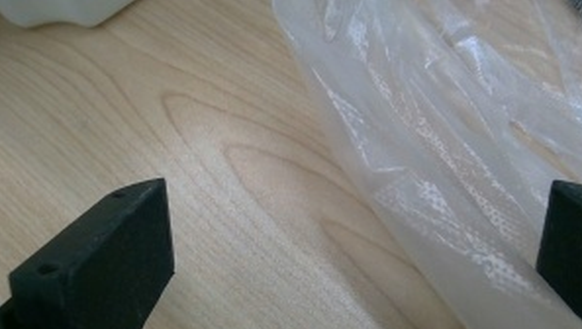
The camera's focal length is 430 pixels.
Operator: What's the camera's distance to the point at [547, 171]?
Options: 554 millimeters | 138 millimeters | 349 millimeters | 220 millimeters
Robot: 138 millimeters
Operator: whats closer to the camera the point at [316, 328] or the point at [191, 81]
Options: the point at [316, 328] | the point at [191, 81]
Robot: the point at [316, 328]
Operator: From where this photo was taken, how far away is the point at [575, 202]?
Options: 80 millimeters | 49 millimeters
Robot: 80 millimeters
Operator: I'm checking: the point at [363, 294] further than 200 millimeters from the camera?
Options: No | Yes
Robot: No
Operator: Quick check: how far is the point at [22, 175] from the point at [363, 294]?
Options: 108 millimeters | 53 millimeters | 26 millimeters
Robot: 108 millimeters
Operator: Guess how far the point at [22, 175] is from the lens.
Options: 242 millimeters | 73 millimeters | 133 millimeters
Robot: 133 millimeters
